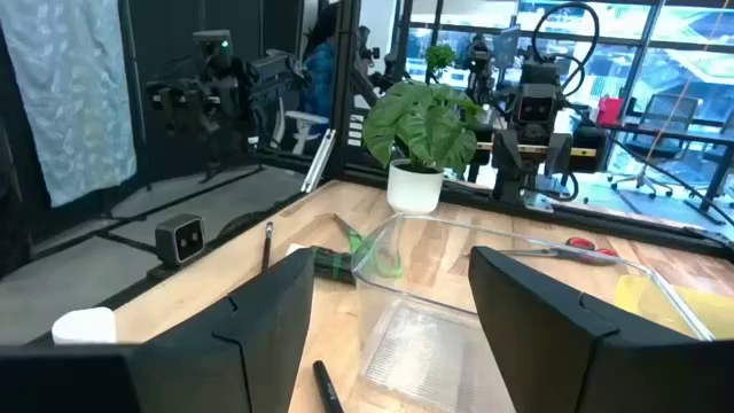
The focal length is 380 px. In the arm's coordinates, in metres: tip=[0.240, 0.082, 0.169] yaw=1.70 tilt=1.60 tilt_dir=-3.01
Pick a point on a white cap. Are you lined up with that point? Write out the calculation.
White cap: at (85, 326)
Where the gripper would land if lowered straight down: below the image
Error right in the image ≈ -0.152 m
Error up in the image ≈ 0.064 m
Image right, in the arm's axes = (cos(yaw), sin(yaw)) = (cos(1.70), sin(1.70)) = (-0.129, 0.992)
Image up, in the arm's axes = (-sin(yaw), cos(yaw)) = (-0.992, -0.129)
Move = error right · image right + error up · image up = -0.152 · (-0.129, 0.992) + 0.064 · (-0.992, -0.129) = (-0.044, -0.159) m
Target = tip + move = (0.240, 0.082) + (-0.044, -0.159) = (0.196, -0.077) m
Length of the move = √((-0.044)² + (-0.159)²) = 0.165 m
Lined up (within 0.02 m)? 0.165 ≥ 0.02, so no
